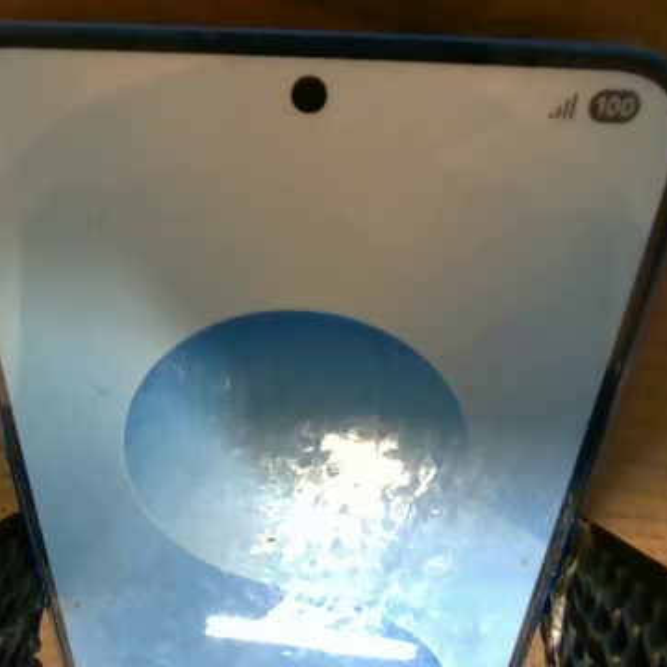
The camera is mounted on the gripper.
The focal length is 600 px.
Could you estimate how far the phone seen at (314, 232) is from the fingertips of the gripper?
About 5.4 cm
